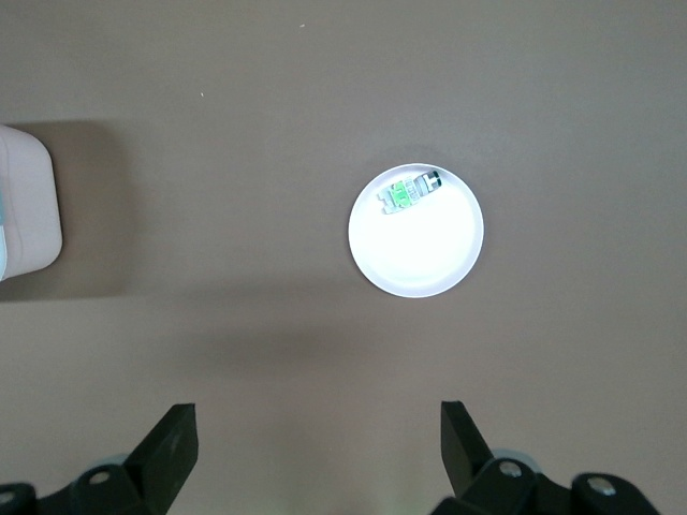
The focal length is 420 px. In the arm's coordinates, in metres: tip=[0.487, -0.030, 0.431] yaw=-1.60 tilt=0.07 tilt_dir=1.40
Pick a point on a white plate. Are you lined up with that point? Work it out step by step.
White plate: pixel (419, 251)
Where the gripper would land: (355, 268)
Gap right in the picture: about 0.090 m
Gap up in the picture: about 0.024 m
Picture right, in the arm's axes = (cos(yaw), sin(yaw)) = (cos(-1.60), sin(-1.60)) = (-0.029, -1.000)
Picture up, in the arm's axes = (-sin(yaw), cos(yaw)) = (1.000, -0.029)
Move = gap right * picture right + gap up * picture up = 0.090 * (-0.029, -1.000) + 0.024 * (1.000, -0.029) = (0.021, -0.091) m
New position = tip + move = (0.487, -0.030) + (0.021, -0.091) = (0.508, -0.121) m
Length of the move = sqrt(0.021^2 + (-0.091)^2) = 0.093 m
Lined up (within 0.02 m)? 0.093 >= 0.02, so no
